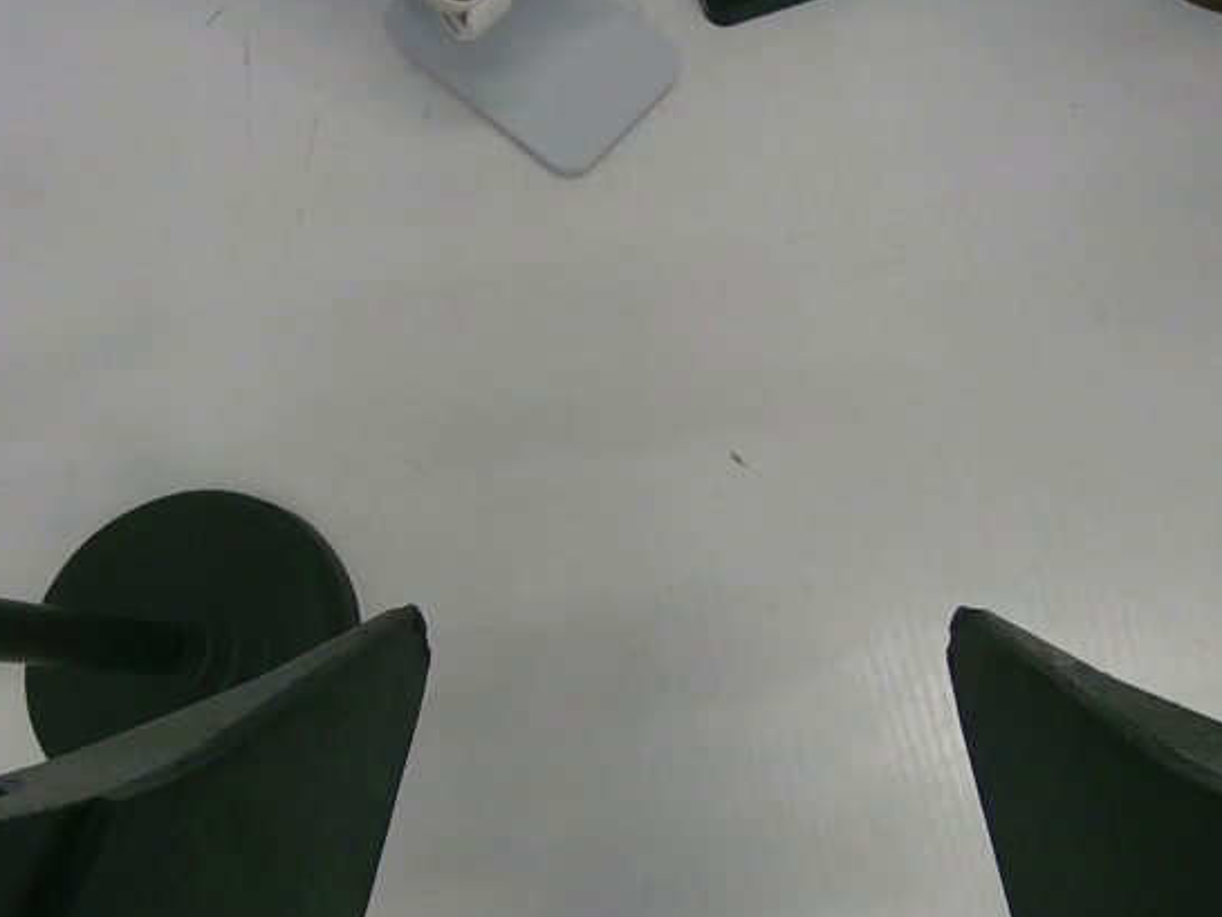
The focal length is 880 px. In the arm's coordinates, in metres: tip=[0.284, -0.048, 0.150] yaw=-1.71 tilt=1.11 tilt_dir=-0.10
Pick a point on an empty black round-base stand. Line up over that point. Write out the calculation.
Empty black round-base stand: at (187, 615)
Where the gripper would land: (726, 677)
Gap right in the picture ≈ -0.177 m
Gap up in the picture ≈ 0.019 m
Picture right, in the arm's axes = (cos(yaw), sin(yaw)) = (cos(-1.71), sin(-1.71)) = (-0.139, -0.990)
Picture up, in the arm's axes = (-sin(yaw), cos(yaw)) = (0.990, -0.139)
Move = gap right × picture right + gap up × picture up = -0.177 × (-0.139, -0.990) + 0.019 × (0.990, -0.139) = (0.043, 0.173) m
Target = tip + move = (0.284, -0.048) + (0.043, 0.173) = (0.327, 0.125) m
Distance to move = √(0.043² + 0.173²) = 0.178 m
Lined up before the move (within 0.02 m)? 0.178 ≥ 0.02, so no
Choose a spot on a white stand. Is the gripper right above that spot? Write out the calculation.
White stand: at (545, 77)
Where the gripper would land: (726, 677)
Gap right in the picture ≈ -0.068 m
Gap up in the picture ≈ 0.225 m
Picture right, in the arm's axes = (cos(yaw), sin(yaw)) = (cos(-1.71), sin(-1.71)) = (-0.139, -0.990)
Picture up, in the arm's axes = (-sin(yaw), cos(yaw)) = (0.990, -0.139)
Move = gap right × picture right + gap up × picture up = -0.068 × (-0.139, -0.990) + 0.225 × (0.990, -0.139) = (0.232, 0.036) m
Target = tip + move = (0.284, -0.048) + (0.232, 0.036) = (0.516, -0.012) m
Distance to move = √(0.232² + 0.036²) = 0.235 m
Lined up (within 0.02 m)? 0.235 ≥ 0.02, so no
